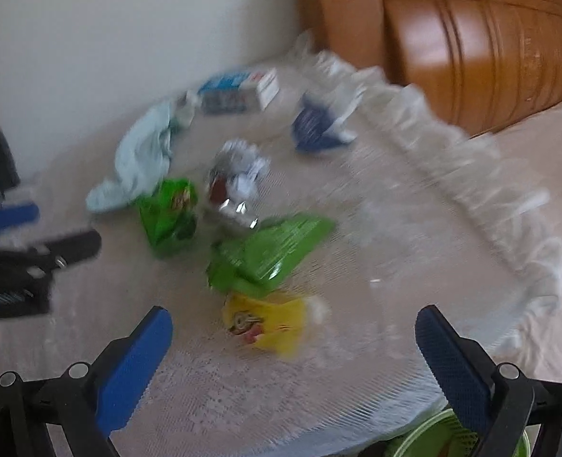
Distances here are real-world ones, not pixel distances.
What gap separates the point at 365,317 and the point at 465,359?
5.19 inches

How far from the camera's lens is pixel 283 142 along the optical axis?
0.340m

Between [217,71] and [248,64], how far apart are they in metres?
0.067

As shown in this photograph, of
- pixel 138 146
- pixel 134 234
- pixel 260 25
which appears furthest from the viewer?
pixel 260 25

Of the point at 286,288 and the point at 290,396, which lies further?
the point at 286,288

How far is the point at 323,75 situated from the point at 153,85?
1.100 ft

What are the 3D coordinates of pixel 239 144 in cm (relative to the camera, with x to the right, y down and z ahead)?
(-4.0, -7.9, 26.9)

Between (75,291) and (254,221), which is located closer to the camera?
(254,221)

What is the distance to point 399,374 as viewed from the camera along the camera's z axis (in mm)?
167

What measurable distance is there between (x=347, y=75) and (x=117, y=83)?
17.12 inches

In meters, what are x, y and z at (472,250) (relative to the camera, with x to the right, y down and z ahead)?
(0.158, 0.019, 0.208)

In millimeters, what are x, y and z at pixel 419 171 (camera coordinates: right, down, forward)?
(140, -58, 272)

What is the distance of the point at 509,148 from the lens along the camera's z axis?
0.676 metres

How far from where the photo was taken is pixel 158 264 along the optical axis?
26.3 cm

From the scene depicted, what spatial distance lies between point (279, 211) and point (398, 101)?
217mm

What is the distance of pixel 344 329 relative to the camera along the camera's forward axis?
0.640 feet

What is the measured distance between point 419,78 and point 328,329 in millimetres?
557

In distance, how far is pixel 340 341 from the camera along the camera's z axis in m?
0.190

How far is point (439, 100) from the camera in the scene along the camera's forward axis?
55.9 cm

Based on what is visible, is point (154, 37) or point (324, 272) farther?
point (154, 37)

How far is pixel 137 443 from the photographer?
0.525 feet

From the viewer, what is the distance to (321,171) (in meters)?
0.297

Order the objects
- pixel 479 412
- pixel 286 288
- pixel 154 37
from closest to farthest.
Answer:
pixel 479 412, pixel 286 288, pixel 154 37
